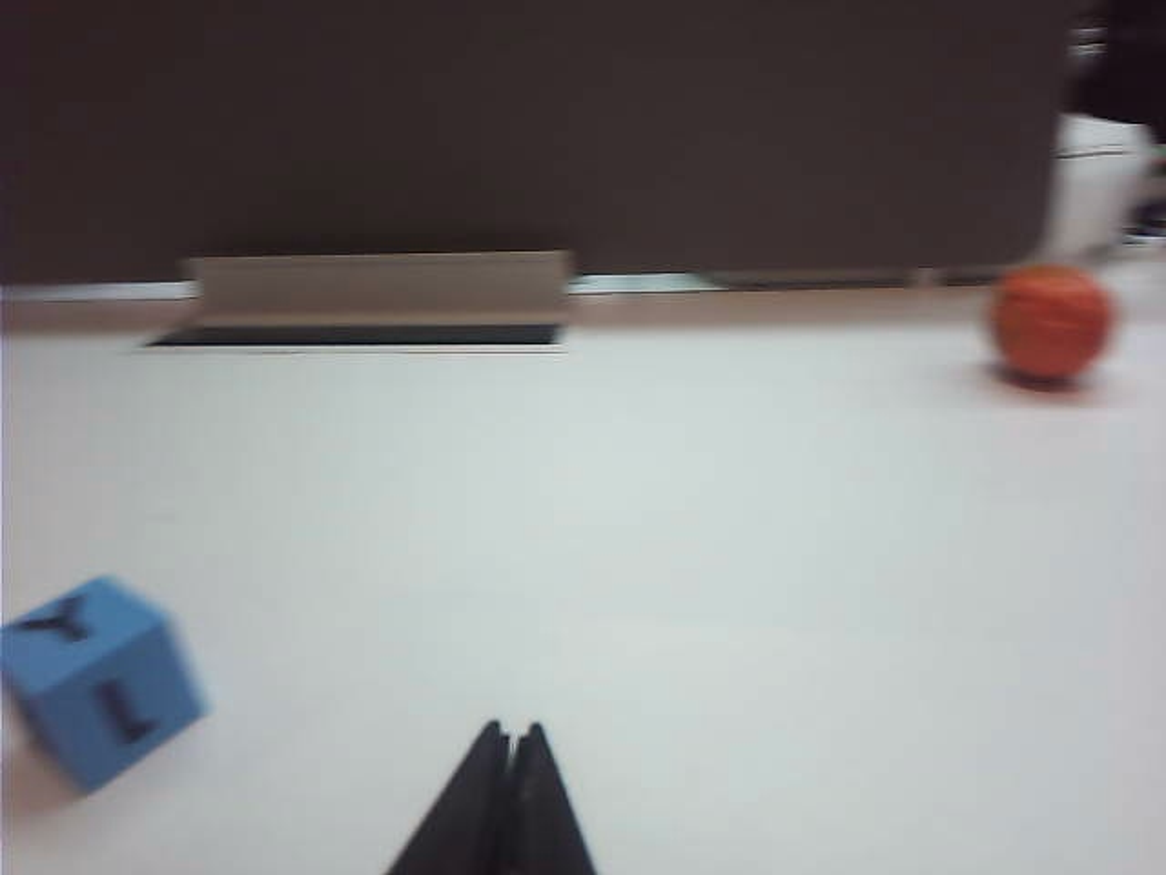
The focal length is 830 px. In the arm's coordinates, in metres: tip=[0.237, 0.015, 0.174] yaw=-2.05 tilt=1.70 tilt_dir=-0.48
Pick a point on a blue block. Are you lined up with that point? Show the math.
Blue block: pixel (101, 680)
Spot straight below the gripper: below the image
Error right in the image: about -0.172 m
Error up in the image: about 0.153 m
Image right, in the arm's axes = (cos(yaw), sin(yaw)) = (cos(-2.05), sin(-2.05)) = (-0.461, -0.887)
Image up, in the arm's axes = (-sin(yaw), cos(yaw)) = (0.887, -0.461)
Move = error right * image right + error up * image up = -0.172 * (-0.461, -0.887) + 0.153 * (0.887, -0.461) = (0.215, 0.082) m
New position = tip + move = (0.237, 0.015) + (0.215, 0.082) = (0.452, 0.097) m
Distance to move = sqrt(0.215^2 + 0.082^2) = 0.230 m
Lined up (within 0.02 m)? 0.230 >= 0.02, so no
